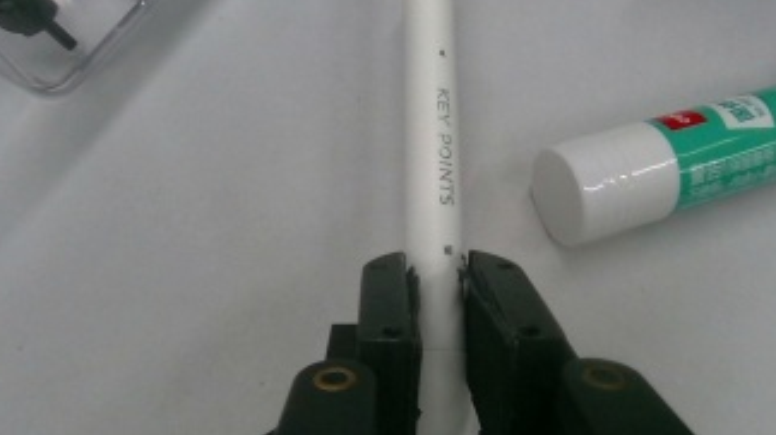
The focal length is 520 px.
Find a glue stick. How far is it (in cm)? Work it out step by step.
Location: (616, 176)
Edge pixels: (704, 106), (728, 194)
Apparent span = √((728 - 704)² + (194 - 106)²) = 91 px
True span ≈ 2.3 cm
Depth = focal length · true span / apparent span = 520 · 2.3 / 91 = 13.1 cm
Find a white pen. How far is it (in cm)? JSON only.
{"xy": [443, 428], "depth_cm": 8.7}
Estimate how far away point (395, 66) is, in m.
0.16
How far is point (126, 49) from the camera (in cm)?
15.6
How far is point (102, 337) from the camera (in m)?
0.13
